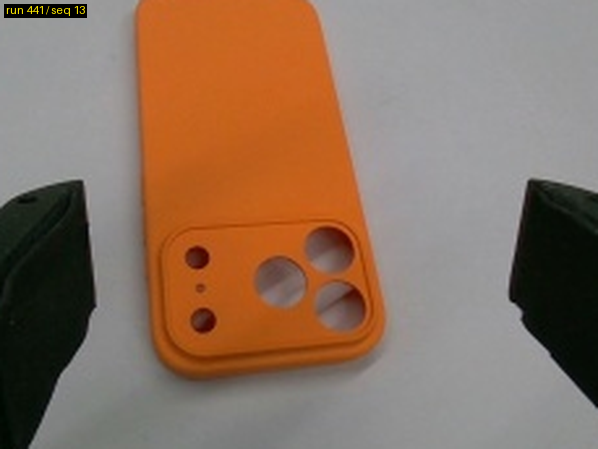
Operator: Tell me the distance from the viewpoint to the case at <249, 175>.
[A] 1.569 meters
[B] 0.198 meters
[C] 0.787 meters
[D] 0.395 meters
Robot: B
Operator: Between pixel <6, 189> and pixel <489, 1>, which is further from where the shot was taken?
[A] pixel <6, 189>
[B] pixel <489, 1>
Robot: B
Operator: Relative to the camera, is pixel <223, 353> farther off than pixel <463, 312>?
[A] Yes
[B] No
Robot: B
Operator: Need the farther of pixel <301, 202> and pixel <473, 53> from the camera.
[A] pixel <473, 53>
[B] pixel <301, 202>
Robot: A
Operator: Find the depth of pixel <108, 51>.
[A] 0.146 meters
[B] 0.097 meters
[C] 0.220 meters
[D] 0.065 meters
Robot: C
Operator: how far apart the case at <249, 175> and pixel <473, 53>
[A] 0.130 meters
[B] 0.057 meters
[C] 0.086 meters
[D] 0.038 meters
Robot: A
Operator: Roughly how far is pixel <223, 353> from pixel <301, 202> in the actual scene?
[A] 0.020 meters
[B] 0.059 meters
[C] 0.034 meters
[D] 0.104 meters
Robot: B
